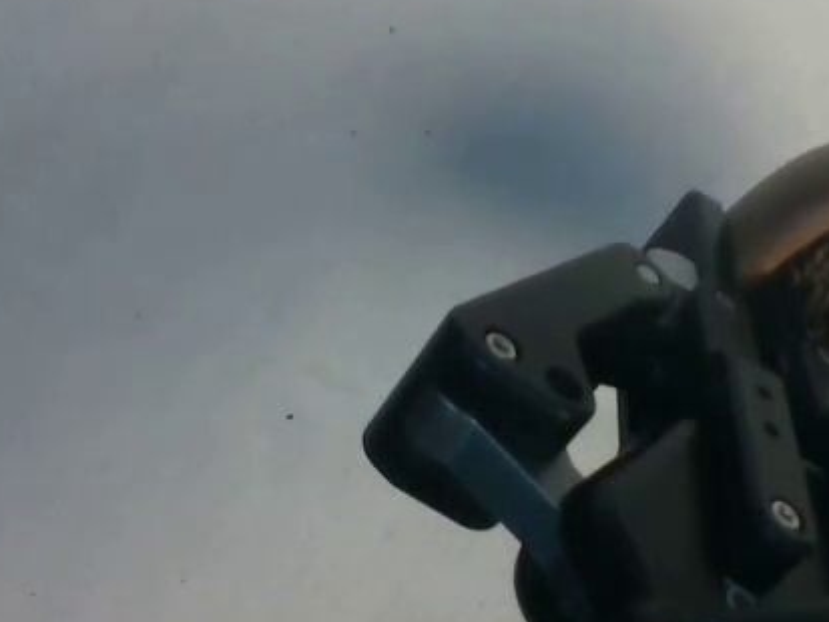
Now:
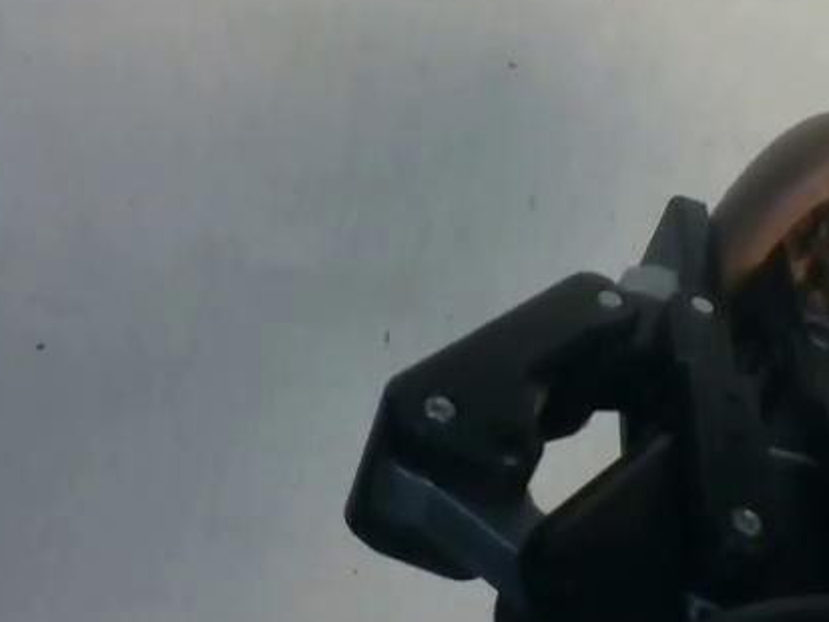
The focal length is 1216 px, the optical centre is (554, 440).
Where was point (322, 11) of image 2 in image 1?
[737, 173]
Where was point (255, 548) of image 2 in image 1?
out of view
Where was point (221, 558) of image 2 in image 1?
out of view
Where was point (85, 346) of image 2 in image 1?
[337, 429]
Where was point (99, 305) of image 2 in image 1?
[372, 394]
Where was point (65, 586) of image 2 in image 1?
out of view
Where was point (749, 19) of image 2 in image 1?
out of view
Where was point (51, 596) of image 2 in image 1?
out of view
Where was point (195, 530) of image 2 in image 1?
out of view
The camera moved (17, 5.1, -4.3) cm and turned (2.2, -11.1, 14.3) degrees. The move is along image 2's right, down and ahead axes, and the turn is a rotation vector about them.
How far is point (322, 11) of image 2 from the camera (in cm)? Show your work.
Same point in image 1: (737, 173)
Lens distortion: small
With the camera's turn undone = (737, 173) rotated by (-2.2, 11.1, -14.3) degrees = (913, 143)
Shift in x = 913 − 322 = 591 px
Pixels from centre = 913 − 554 = 359 px
Depth = (focal length × move right − pixels from centre × move ahead) / shift = (1216 × 17 − 359 × (-4.3)) / 591 = (20672 − (-1543.7)) / 591 = 22215.7 / 591 = 37.6 cm
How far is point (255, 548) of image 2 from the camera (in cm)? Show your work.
Same point in image 1: out of view, so can't triangulate
Estimated depth ≈ 47.4 cm
